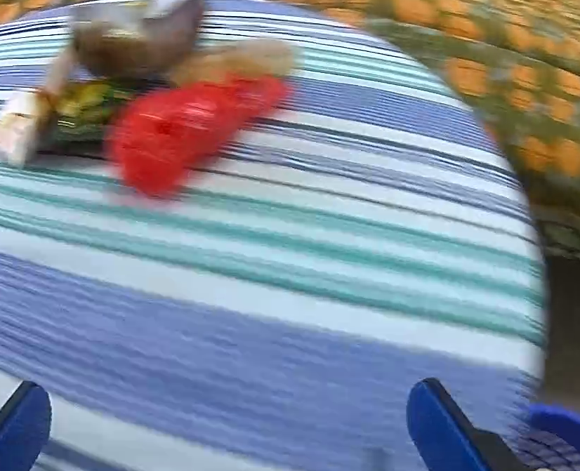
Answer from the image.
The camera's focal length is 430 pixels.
Q: depth of the blue-and-green striped cloth seen at (156, 310)
No need to be exact.
A: 154 millimetres
Q: Length of the straight line joining the blue-and-green striped cloth seen at (156, 310) and the point at (169, 333)? No need to be exact.
A: 11 millimetres
Q: What depth would a depth sensor at the camera report for the point at (169, 333)? No need to be exact.
A: 148 millimetres
Q: How far is the point at (458, 258) from where the picture was taken? No need to be exact.
A: 186 millimetres
Q: Estimate how far from the lens the point at (83, 255) is. No need to be exact.
A: 170 millimetres
Q: What is the distance between the camera and the point at (127, 13)? No need to be exact.
A: 233 millimetres
Q: Is the camera closer to the point at (262, 104) than to the point at (454, 106)?
A: Yep
Q: If I'm looking through this camera, how far away is the point at (417, 387)? No need to be exact.
A: 109 millimetres
